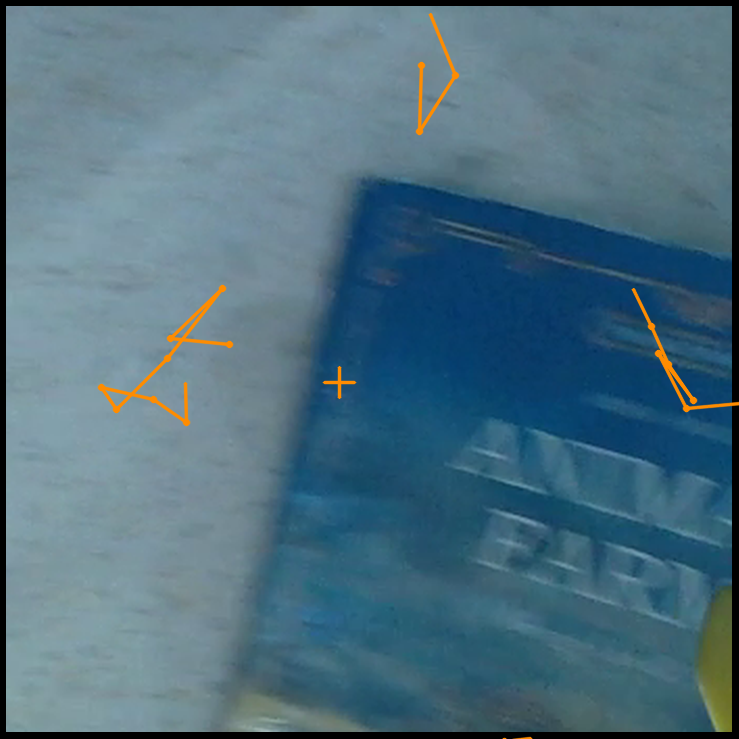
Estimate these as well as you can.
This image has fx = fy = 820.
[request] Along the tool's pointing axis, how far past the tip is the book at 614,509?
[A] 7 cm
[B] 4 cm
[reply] A
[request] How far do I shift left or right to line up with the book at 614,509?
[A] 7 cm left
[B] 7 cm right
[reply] B
